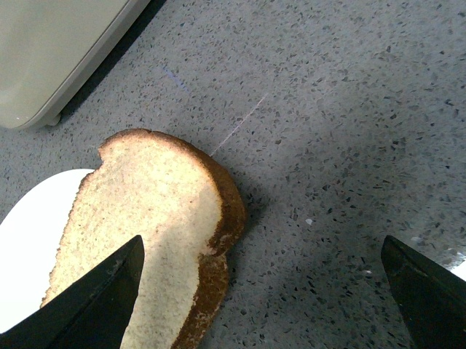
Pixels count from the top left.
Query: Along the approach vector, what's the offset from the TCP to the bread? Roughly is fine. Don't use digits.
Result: Three centimetres
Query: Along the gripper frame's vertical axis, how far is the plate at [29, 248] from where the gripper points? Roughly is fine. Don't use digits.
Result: Down by eight centimetres
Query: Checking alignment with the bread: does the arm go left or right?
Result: Left
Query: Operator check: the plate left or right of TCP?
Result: Left
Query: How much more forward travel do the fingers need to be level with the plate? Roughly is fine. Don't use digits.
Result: Eight centimetres
